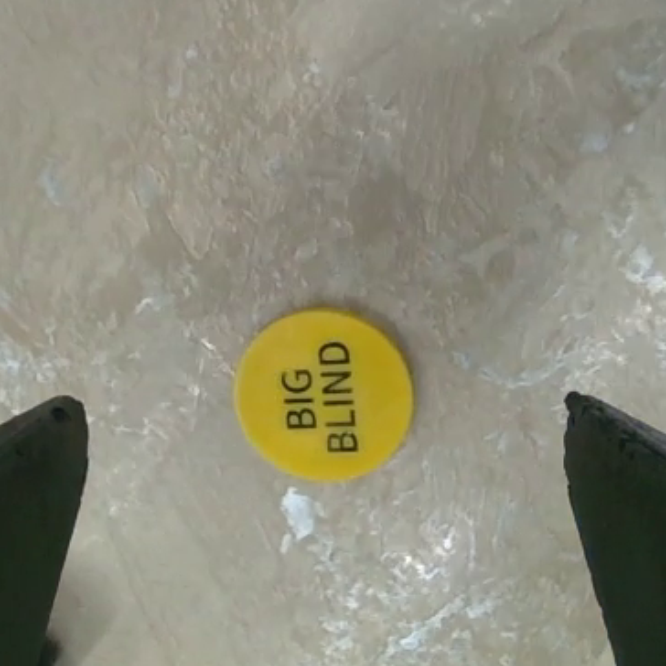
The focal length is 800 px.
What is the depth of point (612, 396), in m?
0.215
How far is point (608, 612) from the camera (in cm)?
12.4
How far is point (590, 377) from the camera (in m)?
0.214
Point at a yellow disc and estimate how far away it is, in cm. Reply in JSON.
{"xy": [321, 388], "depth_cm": 21.9}
